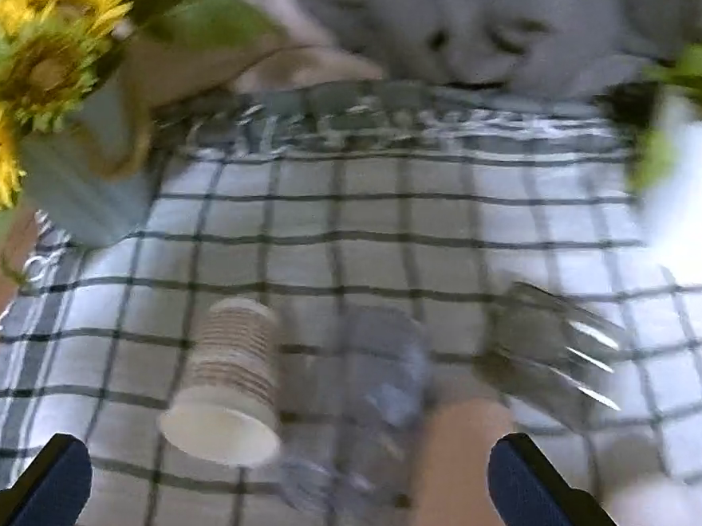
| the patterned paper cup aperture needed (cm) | 5.7 |
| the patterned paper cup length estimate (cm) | 10.9 |
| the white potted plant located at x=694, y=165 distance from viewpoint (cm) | 25.5 |
